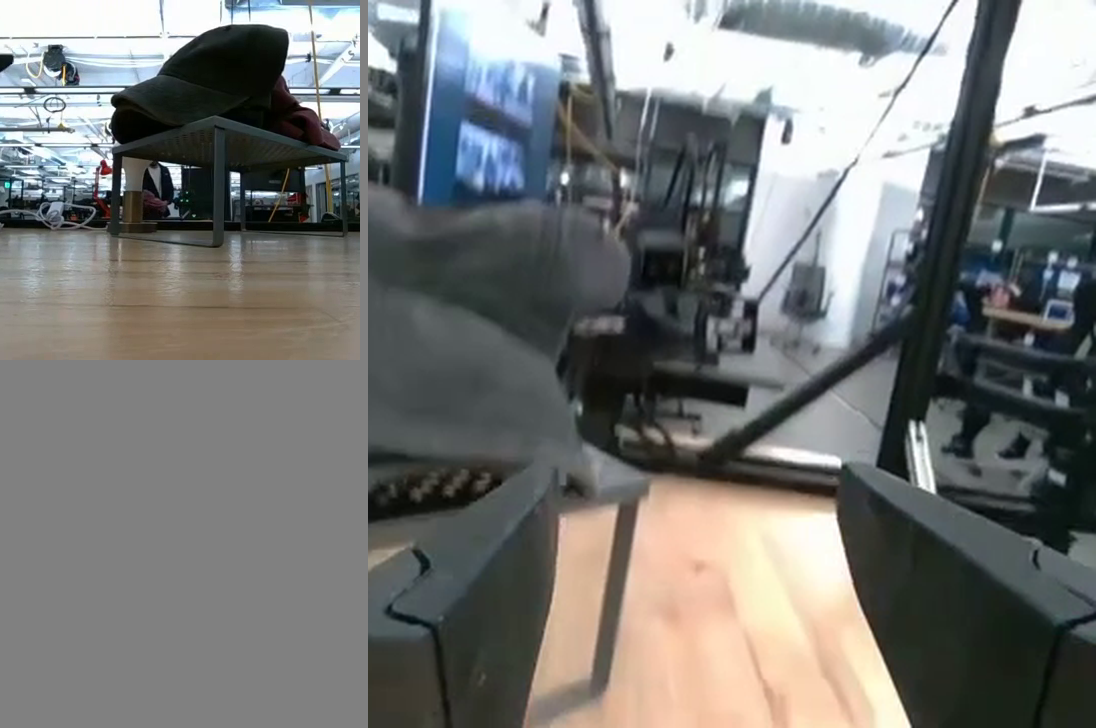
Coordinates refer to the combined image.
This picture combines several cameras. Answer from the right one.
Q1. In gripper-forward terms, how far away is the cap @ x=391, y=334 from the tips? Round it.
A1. Close to 15cm.

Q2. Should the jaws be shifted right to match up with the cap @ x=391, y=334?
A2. No.

